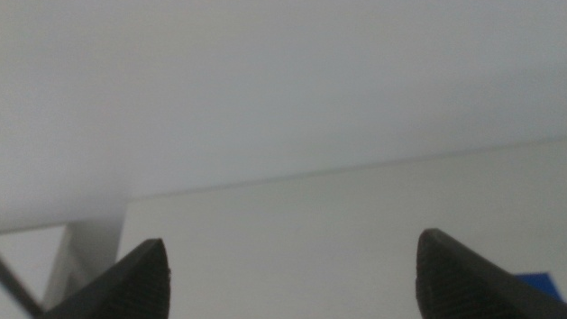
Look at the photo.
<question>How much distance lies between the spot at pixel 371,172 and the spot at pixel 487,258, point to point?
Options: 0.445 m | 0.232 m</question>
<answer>0.232 m</answer>
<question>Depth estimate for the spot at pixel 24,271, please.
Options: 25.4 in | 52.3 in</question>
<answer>25.4 in</answer>
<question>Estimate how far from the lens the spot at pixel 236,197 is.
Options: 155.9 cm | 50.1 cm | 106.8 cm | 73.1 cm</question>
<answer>73.1 cm</answer>
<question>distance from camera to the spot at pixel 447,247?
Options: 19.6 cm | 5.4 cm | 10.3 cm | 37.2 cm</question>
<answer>10.3 cm</answer>
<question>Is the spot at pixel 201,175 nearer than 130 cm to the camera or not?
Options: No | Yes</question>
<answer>Yes</answer>
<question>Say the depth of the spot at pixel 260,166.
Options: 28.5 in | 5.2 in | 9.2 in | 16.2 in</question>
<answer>28.5 in</answer>
